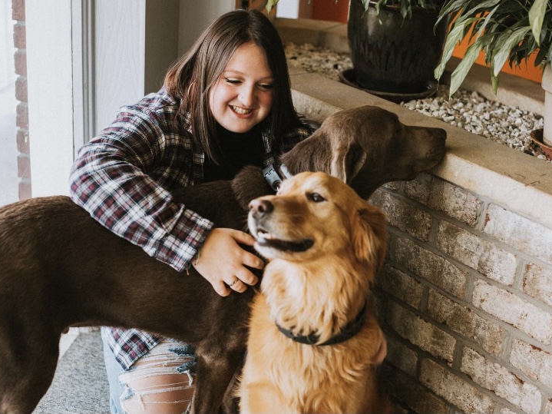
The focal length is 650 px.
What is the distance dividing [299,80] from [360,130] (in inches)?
28.9

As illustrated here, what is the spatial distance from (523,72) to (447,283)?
2.77 metres

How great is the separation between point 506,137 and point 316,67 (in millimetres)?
1027

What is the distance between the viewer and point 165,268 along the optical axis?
68.6 inches

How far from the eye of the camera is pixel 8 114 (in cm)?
241

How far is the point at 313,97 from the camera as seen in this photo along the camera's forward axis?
2.34 metres

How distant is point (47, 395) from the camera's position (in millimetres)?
2322

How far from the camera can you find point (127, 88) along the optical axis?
2.47 meters

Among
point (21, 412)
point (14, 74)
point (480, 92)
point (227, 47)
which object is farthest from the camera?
point (480, 92)

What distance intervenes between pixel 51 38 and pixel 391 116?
1.31 meters

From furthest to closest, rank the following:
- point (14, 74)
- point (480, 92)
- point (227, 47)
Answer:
point (480, 92) → point (14, 74) → point (227, 47)

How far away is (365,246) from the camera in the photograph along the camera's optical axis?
1495 millimetres

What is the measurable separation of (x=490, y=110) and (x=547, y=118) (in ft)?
1.74

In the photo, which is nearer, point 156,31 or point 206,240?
point 206,240

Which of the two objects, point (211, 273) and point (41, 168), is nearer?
point (211, 273)

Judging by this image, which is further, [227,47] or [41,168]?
[41,168]

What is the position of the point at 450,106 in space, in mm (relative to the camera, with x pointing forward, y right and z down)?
(2629, 707, -408)

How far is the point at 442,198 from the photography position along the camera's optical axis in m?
1.99

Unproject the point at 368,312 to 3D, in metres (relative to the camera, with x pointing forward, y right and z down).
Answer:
(1.64, 0.23, 0.27)

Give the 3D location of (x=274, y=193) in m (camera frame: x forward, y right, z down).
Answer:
(1.84, 0.00, -0.04)

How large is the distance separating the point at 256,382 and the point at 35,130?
4.79 feet

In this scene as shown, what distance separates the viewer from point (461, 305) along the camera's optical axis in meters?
2.03

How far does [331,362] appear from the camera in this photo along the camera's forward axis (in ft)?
5.07
